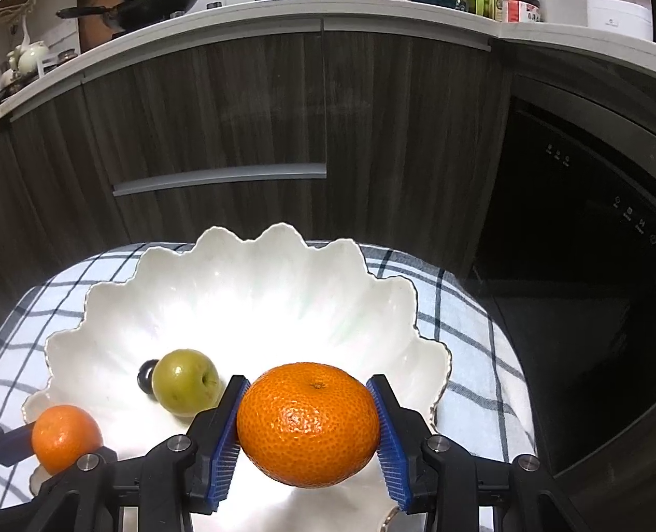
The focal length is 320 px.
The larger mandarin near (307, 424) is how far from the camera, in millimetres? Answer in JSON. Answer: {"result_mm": 79}
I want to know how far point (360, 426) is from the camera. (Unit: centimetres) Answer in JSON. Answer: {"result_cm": 8.3}
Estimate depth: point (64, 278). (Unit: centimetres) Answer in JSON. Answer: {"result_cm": 32.7}
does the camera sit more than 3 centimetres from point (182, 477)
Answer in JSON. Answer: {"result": true}
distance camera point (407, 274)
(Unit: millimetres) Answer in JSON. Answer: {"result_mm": 320}
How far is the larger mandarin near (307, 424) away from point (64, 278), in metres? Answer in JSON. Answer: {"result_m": 0.433}
